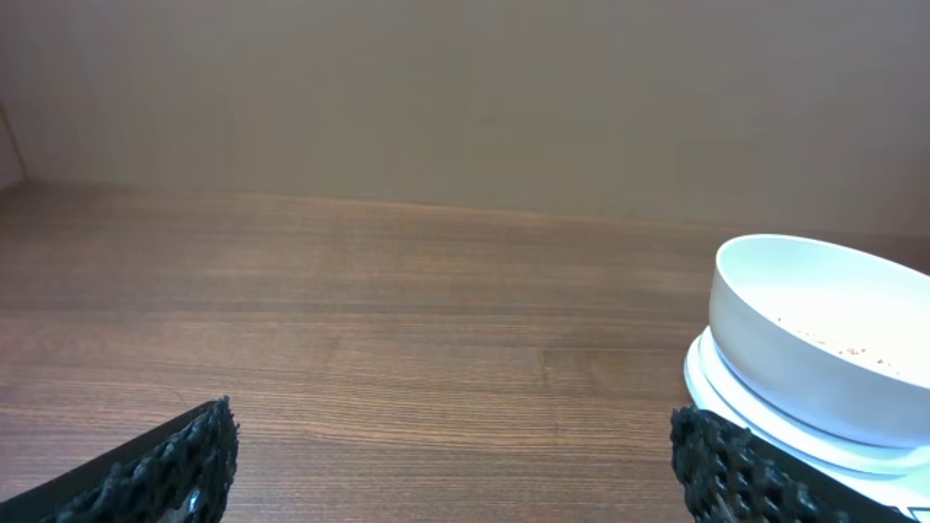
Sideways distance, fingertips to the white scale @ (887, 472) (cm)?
24.1 cm right
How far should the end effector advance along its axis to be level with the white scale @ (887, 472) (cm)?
11.7 cm
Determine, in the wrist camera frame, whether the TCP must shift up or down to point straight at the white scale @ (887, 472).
Down
